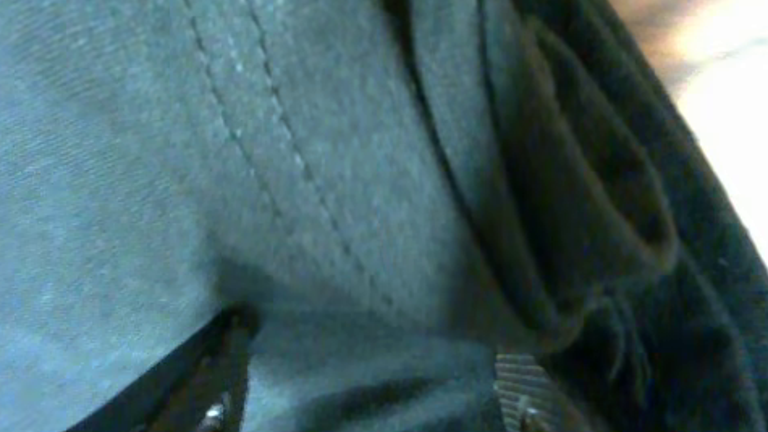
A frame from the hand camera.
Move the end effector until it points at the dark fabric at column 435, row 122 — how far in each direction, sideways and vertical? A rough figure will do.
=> right by 1 cm, then up by 4 cm
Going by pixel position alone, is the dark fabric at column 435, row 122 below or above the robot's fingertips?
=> above
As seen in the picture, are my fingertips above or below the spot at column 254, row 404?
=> above
